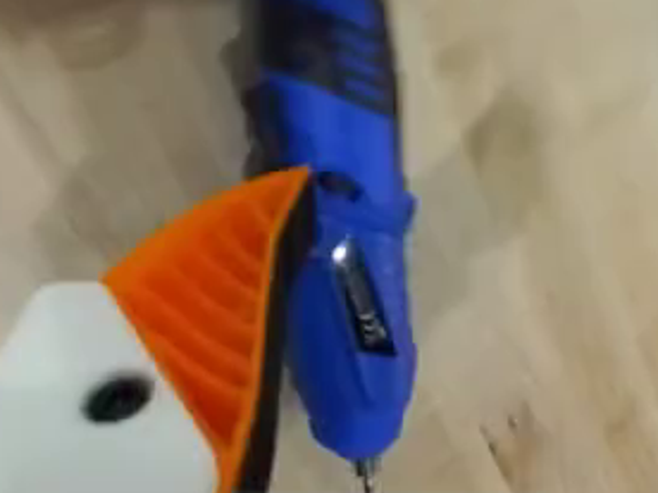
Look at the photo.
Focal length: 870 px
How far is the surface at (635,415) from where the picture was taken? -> 44.3 cm
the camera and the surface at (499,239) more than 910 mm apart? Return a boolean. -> false
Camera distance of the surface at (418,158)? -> 34.9 cm
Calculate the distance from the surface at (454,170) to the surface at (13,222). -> 16.0 cm
